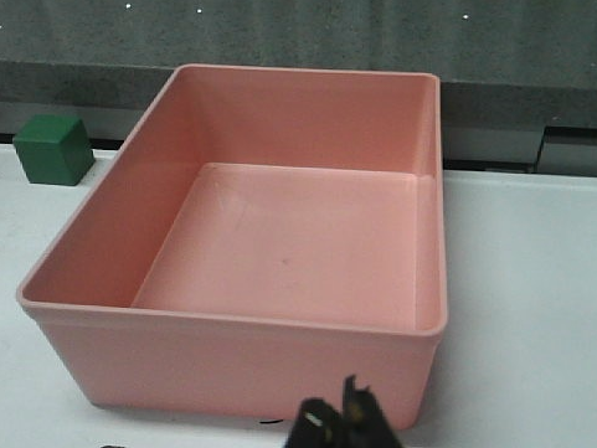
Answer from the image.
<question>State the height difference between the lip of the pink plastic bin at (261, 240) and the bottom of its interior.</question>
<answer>~9.8 cm</answer>
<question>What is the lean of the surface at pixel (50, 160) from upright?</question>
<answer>~1 degree</answer>
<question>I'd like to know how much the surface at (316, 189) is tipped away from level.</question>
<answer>~1 degree</answer>
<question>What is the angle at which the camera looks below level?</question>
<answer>~37 degrees</answer>
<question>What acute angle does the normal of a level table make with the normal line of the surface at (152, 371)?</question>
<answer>~86 degrees</answer>
